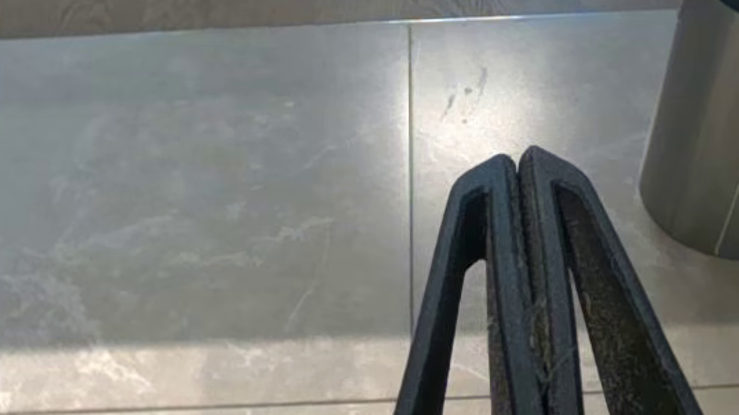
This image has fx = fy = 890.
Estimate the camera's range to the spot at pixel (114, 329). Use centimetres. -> 91.7 centimetres.
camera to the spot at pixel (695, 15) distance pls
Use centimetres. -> 78.9 centimetres.
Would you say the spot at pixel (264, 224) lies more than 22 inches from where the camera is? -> Yes.
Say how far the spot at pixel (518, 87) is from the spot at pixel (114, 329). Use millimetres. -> 551 millimetres.
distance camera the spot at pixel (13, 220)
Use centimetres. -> 102.5 centimetres.
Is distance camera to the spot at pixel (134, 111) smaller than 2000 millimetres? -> Yes.
